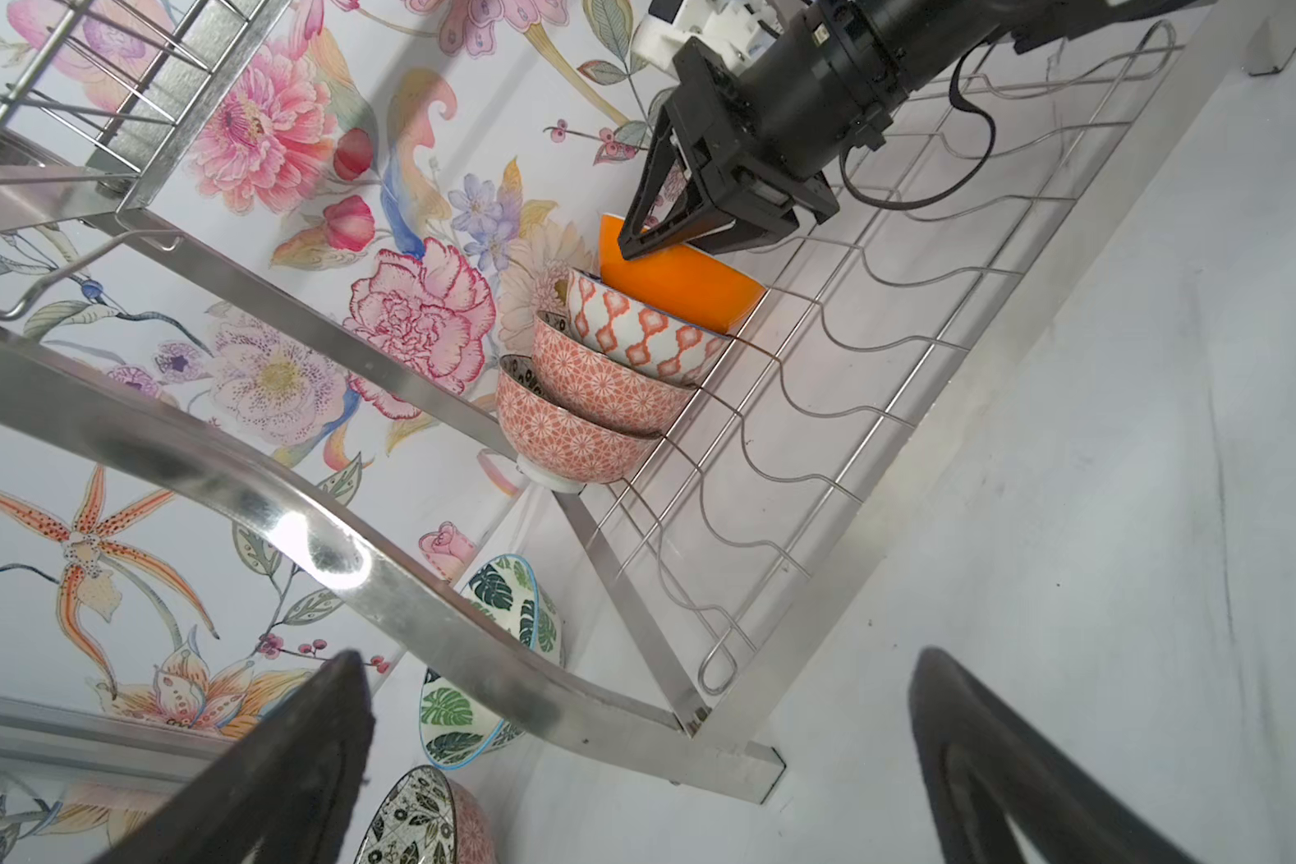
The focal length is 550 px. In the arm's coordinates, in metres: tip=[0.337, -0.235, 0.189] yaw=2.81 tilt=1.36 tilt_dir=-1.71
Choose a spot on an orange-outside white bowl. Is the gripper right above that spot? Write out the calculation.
Orange-outside white bowl: pixel (679, 287)
Going straight down, the gripper lands at: (1005, 836)
Offset right in the image ≈ -0.036 m
Offset up in the image ≈ 0.218 m
Image right, in the arm's axes = (cos(yaw), sin(yaw)) = (cos(2.81), sin(2.81)) = (-0.946, 0.326)
Image up, in the arm's axes = (-sin(yaw), cos(yaw)) = (-0.326, -0.946)
Move = offset right × image right + offset up × image up = -0.036 × (-0.946, 0.326) + 0.218 × (-0.326, -0.946) = (-0.037, -0.218) m
New position = tip + move = (0.337, -0.235) + (-0.037, -0.218) = (0.300, -0.453) m
Length of the move = √((-0.037)² + (-0.218)²) = 0.221 m
Lined up (within 0.02 m)? 0.221 ≥ 0.02, so no
